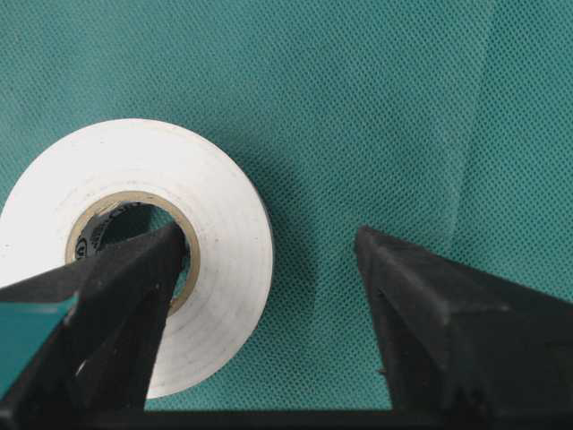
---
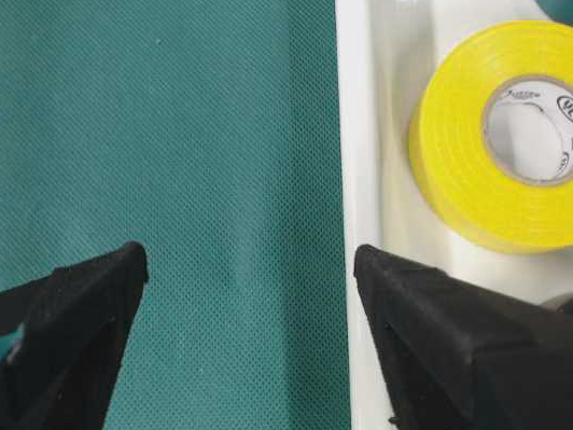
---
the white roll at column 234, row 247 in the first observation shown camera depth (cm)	14.8
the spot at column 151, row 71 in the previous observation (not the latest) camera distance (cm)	17.0
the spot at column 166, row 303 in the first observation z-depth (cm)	14.5
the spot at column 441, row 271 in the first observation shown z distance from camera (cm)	11.3
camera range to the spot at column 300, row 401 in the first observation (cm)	16.9
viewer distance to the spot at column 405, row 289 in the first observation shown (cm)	11.4
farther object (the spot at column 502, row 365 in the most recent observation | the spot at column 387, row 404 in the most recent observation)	spot at column 387, row 404 in the most recent observation
